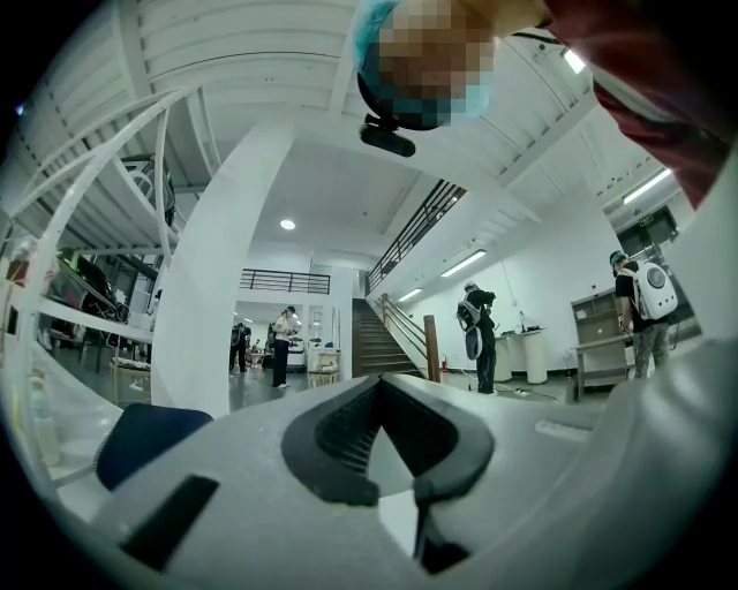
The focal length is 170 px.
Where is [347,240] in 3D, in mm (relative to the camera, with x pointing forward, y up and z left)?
(6834, 2129, 1070)

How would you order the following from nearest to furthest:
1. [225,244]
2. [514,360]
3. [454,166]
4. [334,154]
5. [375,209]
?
1. [225,244]
2. [454,166]
3. [514,360]
4. [334,154]
5. [375,209]

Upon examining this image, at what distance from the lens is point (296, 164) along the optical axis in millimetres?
3947

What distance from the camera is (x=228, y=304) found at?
62.9cm

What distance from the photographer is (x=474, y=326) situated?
83.16 inches

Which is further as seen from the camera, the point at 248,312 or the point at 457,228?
the point at 248,312

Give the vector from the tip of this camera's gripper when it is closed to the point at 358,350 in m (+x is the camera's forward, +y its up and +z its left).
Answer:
(2.413, -0.824, 0.248)

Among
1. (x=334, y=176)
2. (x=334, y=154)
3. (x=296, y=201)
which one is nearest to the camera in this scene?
(x=334, y=154)

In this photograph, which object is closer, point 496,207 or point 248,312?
point 496,207

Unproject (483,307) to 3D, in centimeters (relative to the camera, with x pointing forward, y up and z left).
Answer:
(210.7, -19.6, -147.1)

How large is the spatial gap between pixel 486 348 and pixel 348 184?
17.899 ft

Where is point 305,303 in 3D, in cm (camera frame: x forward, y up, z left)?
(588.8, -39.2, 244.0)

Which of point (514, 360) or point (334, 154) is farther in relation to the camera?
point (334, 154)

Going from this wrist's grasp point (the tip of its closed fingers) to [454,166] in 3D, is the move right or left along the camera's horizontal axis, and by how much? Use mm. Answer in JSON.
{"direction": "right", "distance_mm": 852}

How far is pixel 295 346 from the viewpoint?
15.615ft

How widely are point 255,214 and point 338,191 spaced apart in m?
5.119

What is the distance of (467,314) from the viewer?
2.283 meters

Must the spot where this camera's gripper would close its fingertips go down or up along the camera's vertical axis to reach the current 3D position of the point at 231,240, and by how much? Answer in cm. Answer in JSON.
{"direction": "up", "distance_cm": 28.3}

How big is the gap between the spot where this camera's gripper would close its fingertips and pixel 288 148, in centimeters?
171.6

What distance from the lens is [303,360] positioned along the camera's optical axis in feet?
15.385

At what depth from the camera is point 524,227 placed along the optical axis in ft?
7.952

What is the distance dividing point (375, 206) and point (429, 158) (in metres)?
4.710

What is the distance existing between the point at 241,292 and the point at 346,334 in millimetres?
5040

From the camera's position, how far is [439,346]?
4381 mm

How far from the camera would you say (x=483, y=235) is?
114.12 inches

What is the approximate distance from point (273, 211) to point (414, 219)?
193.92 inches

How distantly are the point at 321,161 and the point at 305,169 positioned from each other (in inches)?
21.99
